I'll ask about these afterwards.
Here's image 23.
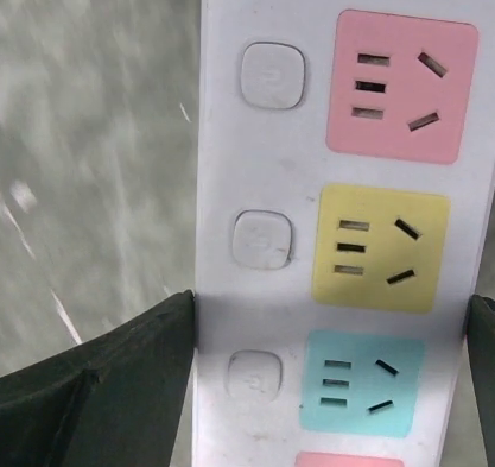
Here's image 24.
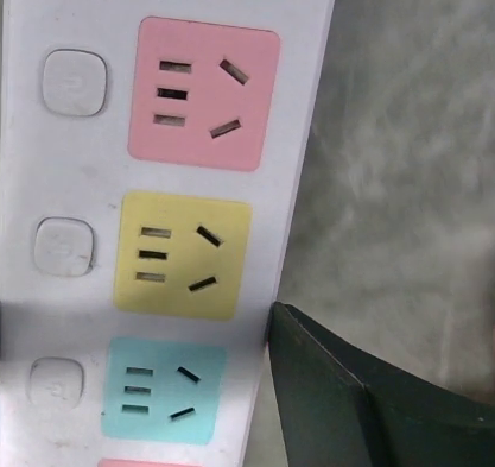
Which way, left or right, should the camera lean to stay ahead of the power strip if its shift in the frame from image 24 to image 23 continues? right
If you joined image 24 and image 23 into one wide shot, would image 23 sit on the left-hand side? yes
